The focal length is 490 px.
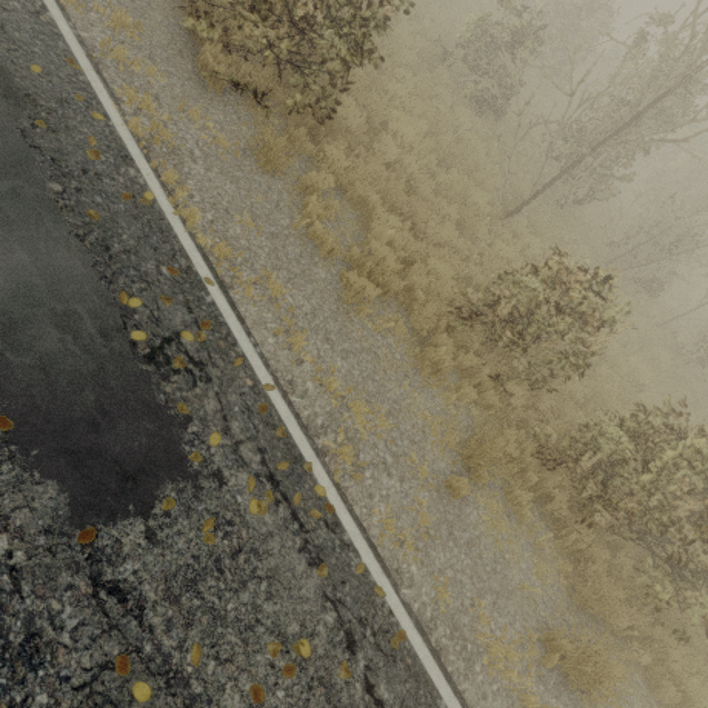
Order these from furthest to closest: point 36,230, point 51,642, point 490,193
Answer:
point 490,193, point 36,230, point 51,642

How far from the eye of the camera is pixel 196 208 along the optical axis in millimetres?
6010

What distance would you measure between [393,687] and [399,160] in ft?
29.9

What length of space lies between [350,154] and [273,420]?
621 centimetres

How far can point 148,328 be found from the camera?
4846 millimetres

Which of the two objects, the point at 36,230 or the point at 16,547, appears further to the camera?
the point at 36,230

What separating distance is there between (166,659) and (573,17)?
24.3m

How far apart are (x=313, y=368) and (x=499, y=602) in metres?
3.84

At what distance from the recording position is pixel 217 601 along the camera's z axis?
4.11 meters

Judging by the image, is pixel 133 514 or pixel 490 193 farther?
pixel 490 193

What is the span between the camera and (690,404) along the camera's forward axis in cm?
1421

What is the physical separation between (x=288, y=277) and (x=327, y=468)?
2.72 metres

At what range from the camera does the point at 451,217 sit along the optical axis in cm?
1015

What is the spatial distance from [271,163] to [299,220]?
0.96 meters

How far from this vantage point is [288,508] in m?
4.99

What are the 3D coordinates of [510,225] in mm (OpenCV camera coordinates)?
(3687, -3089, 12250)

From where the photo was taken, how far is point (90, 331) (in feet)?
14.5

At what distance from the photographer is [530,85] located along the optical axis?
62.8 feet

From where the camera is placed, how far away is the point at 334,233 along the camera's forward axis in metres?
7.49

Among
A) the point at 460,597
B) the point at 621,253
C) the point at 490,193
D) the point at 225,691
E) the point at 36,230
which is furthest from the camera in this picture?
the point at 621,253

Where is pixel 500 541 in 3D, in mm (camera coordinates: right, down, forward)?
(1971, 2557, 6984)

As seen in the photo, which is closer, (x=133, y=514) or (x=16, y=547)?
(x=16, y=547)

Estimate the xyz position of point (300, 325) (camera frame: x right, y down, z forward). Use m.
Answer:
(-0.73, -0.38, 6.55)
